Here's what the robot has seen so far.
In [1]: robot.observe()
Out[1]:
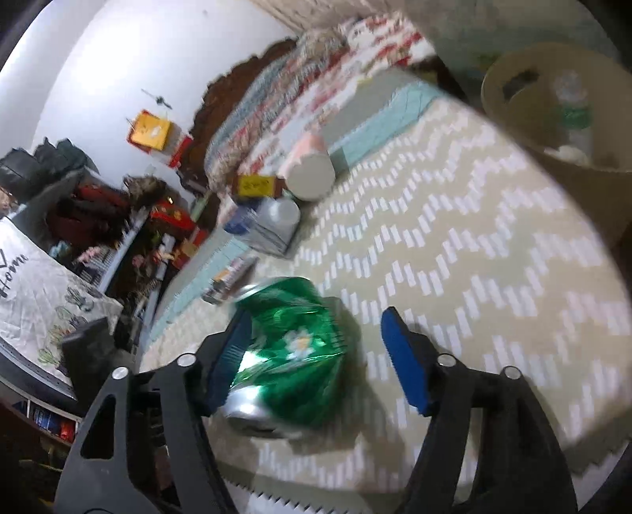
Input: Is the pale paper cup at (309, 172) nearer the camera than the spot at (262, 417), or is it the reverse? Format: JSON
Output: {"value": "spot at (262, 417)"}
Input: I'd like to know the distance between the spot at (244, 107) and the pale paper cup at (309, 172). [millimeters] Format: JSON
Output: {"value_mm": 1911}
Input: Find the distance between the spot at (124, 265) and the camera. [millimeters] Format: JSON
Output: {"value_mm": 1435}
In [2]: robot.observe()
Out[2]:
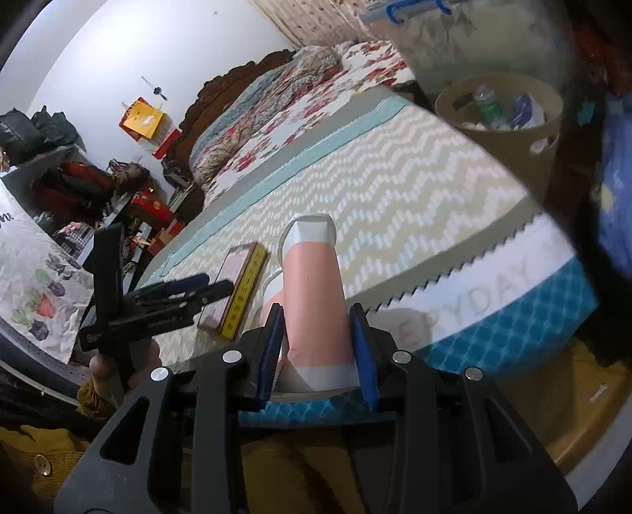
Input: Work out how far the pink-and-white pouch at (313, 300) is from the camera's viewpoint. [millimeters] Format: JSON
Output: {"value_mm": 105}
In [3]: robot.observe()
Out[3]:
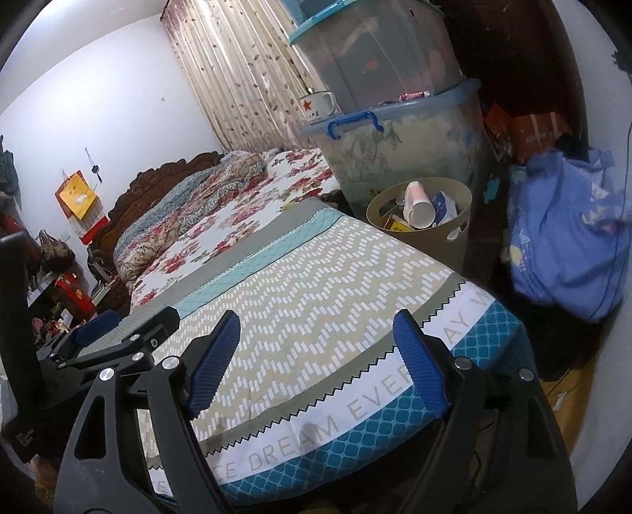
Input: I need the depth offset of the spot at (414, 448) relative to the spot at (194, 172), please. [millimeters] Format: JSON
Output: {"value_mm": -2037}
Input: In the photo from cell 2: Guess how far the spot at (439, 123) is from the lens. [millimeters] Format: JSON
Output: {"value_mm": 245}
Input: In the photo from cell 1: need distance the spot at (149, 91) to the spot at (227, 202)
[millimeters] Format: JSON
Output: {"value_mm": 1798}
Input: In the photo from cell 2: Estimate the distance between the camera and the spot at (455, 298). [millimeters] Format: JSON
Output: {"value_mm": 143}
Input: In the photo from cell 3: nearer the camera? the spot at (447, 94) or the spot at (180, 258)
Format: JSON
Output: {"value": "spot at (447, 94)"}
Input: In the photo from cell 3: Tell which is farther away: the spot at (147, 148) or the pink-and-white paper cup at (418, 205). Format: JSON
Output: {"value": "spot at (147, 148)"}
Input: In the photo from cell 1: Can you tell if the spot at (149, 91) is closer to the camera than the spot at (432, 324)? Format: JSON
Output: {"value": false}
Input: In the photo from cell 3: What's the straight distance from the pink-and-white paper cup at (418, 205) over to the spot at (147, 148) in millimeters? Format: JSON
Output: {"value_mm": 2556}
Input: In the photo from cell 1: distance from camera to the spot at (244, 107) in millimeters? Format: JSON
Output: {"value_mm": 1681}
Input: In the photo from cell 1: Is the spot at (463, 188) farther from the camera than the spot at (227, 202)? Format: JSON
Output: {"value": false}
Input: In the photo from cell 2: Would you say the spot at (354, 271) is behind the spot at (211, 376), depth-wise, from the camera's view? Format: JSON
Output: {"value": true}
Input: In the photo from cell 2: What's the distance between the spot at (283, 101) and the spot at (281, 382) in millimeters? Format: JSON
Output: {"value_mm": 1633}
